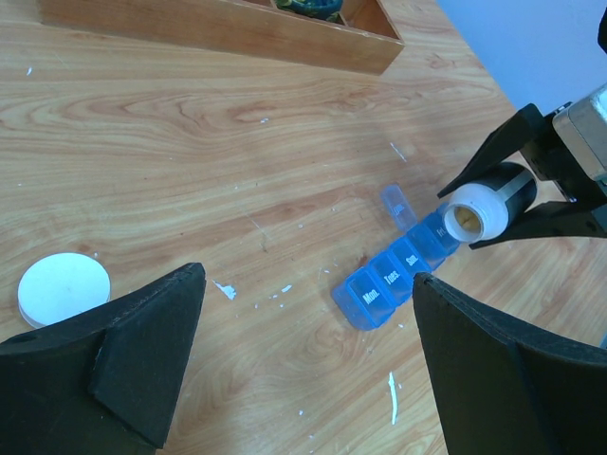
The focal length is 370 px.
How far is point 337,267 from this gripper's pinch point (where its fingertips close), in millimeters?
139

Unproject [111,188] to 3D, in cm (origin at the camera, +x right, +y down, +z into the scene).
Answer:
(-12.3, -2.7, 22.8)

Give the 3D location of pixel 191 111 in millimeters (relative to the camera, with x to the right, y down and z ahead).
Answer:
(-92, -93, 286)

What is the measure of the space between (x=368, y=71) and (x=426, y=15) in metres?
0.295

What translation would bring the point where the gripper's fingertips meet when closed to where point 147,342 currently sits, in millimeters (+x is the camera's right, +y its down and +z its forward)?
(-43, 12, -50)

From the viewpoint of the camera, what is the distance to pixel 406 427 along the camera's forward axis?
0.252 m

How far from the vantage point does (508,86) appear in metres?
0.724

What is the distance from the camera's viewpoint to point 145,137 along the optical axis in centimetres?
25.6

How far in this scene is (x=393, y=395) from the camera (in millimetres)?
258

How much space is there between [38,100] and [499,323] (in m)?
0.280

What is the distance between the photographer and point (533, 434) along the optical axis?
69 millimetres

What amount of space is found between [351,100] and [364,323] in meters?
0.252

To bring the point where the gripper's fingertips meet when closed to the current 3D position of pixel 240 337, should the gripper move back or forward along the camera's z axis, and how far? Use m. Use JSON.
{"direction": "forward", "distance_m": 0.076}

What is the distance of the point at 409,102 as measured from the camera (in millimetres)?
462

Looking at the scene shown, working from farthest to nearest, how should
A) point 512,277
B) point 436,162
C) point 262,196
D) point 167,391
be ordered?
point 436,162
point 512,277
point 262,196
point 167,391

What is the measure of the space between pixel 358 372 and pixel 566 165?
203 millimetres

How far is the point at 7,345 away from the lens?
0.068 meters

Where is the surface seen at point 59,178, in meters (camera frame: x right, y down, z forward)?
(-0.147, -0.031, 0.216)

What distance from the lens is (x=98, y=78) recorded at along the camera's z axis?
0.259m

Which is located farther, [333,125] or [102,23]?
[333,125]

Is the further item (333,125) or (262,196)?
(333,125)

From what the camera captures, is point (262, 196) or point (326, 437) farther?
point (262, 196)

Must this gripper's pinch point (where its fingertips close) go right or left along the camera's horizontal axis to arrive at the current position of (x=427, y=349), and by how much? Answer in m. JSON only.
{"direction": "right", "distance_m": 0.042}

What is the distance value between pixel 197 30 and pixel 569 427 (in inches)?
13.55

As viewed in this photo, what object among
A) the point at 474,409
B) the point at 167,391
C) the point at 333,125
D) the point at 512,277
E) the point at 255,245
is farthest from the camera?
the point at 512,277

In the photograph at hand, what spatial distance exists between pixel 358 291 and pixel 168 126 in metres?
0.181

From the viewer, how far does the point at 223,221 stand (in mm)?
256
